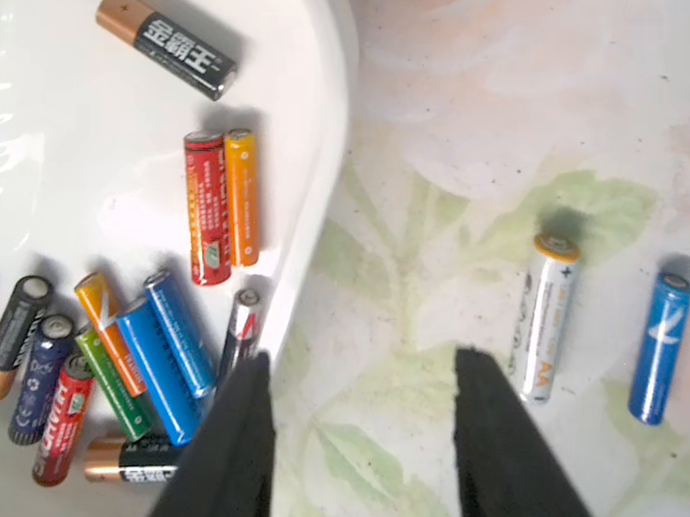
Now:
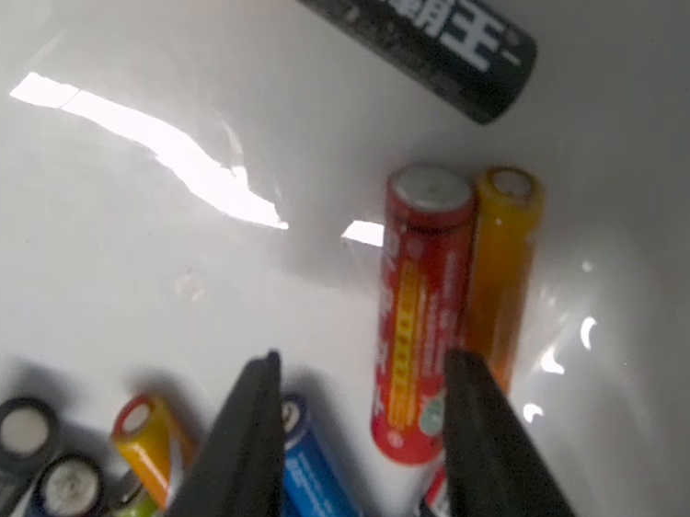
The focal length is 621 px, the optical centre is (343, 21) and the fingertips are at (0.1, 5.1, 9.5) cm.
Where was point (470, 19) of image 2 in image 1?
[199, 53]
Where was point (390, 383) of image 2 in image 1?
[193, 239]
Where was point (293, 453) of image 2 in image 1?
[155, 289]
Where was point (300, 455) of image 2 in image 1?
[160, 291]
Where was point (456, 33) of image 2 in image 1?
[192, 58]
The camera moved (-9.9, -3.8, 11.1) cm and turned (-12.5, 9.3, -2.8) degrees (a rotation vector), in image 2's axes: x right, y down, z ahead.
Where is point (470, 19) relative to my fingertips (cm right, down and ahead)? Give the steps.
Match in image 1: (199, 53)
Lens distortion: small
Corrected for the turn = (199, 53) rotated by (12.5, -9.3, 2.8) degrees = (86, -96)
Disparity in x = 86 - 470 = -384 px
Pixels from centre = 86 - 343 = -257 px
Depth = (focal length * move right - pixels from centre * move ahead) / disparity = (621 * (-9.9) - (-257) * 11.1) / (-384) = (-6147.9 - (-2852.7)) / (-384) = -3295.2 / (-384) = 8.6 cm
Right of the camera = (x - centre x) * depth / focal length = (470 - 343) * 8.6 / 621 = 1.8 cm
Down from the camera = (y - centre y) * depth / focal length = (19 - 21) * 8.6 / 621 = 0.0 cm
From the fingertips = (right, down, depth) - fingertips = (1.8, 0.0, 8.6) - (0.1, 5.1, 9.5) = (1.7, -5.1, -0.9) cm
Is that point where the fingertips would close? no
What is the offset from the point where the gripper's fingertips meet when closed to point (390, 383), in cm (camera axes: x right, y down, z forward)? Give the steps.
Match in image 1: (193, 239)
Lens distortion: small
Corrected for the turn = (193, 239) rotated by (12.5, -9.3, 2.8) degrees = (84, 93)
Disparity in x = 84 - 390 = -306 px
Pixels from centre = 84 - 343 = -259 px
Depth = (focal length * move right - pixels from centre * move ahead) / disparity = (621 * (-9.9) - (-259) * 11.1) / (-306) = (-6147.9 - (-2874.9)) / (-306) = -3273 / (-306) = 10.7 cm
Right of the camera: about 0.8 cm
Down from the camera: about 5.8 cm
From the fingertips = (right, down, depth) - fingertips = (0.8, 5.8, 10.7) - (0.1, 5.1, 9.5) = (0.7, 0.7, 1.2) cm
Is that point where the fingertips would close? maybe
